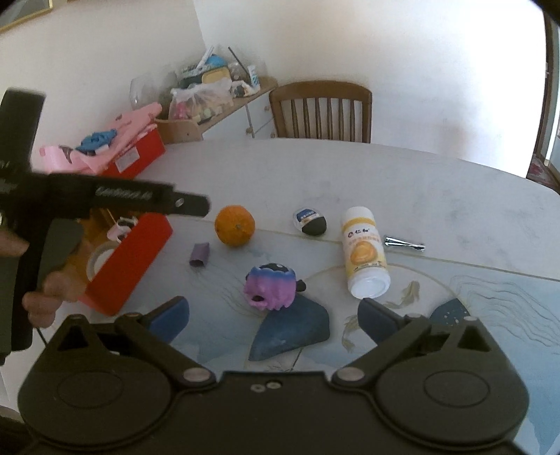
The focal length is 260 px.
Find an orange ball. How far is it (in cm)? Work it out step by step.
Location: (234, 225)
Edges: (219, 212), (250, 239)
Span in the image = sqrt((250 - 219)^2 + (239 - 212)^2) = 41 px
Real span ≈ 5.3 cm
Distance from the camera = focal length * real span / span in the image = 260 * 5.3 / 41 = 33.6 cm
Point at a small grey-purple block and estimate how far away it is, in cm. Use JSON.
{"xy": [201, 250], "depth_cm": 34.3}
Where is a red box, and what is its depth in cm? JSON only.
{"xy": [148, 147], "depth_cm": 63.9}
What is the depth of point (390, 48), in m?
0.76
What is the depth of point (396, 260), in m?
0.29
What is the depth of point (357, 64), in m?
0.87
